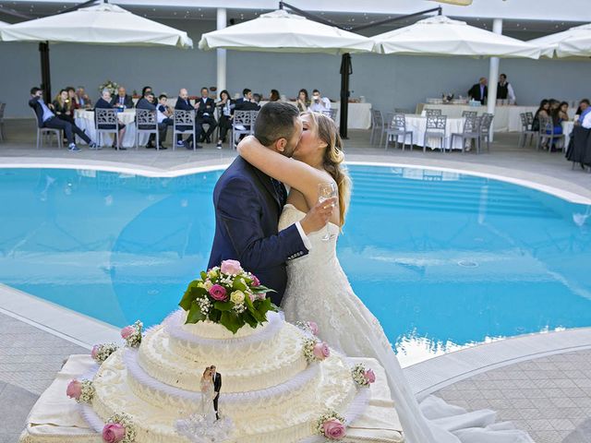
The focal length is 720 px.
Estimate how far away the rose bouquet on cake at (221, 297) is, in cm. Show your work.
Opposite edges: (178, 305), (275, 306)
Physical size ≈ 32.2 cm
Size in the image = sqrt((275 - 178)^2 + (306 - 305)^2) = 97 px
Distance from the camera = focal length * physical size / size in the image = 720 * 32.2 / 97 = 239.0 cm
